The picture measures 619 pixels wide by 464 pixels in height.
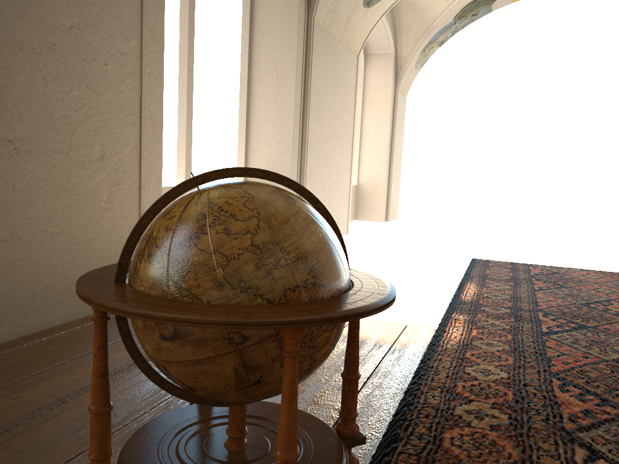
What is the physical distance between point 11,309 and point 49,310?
382mm

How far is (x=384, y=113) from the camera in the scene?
16.8m

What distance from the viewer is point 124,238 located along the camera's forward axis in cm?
542

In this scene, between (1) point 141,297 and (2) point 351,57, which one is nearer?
(1) point 141,297

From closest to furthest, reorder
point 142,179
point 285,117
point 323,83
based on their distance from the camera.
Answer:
point 142,179
point 285,117
point 323,83

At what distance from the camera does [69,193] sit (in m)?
4.68

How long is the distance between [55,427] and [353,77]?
10.9 metres

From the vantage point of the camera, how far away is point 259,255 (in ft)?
6.03

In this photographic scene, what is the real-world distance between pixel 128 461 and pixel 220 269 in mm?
972

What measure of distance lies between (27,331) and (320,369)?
8.00 ft

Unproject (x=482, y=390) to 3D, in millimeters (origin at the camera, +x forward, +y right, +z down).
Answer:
(3651, 1180, 1008)

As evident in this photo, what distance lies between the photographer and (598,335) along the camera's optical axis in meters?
5.14

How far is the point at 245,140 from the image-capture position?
978cm

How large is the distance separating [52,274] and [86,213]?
2.11 feet

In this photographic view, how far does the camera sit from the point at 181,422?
2.52 meters

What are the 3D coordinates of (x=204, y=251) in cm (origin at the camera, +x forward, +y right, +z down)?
(183, -36, 3)

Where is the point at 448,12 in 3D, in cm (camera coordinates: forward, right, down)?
(1540, 399, -662)

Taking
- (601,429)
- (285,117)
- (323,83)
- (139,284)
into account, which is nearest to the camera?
(139,284)

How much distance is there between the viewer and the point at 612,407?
11.4 feet

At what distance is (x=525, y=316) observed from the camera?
573 cm

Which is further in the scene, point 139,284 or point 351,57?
point 351,57

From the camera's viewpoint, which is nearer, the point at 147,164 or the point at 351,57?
the point at 147,164

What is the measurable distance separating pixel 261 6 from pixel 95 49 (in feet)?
17.7
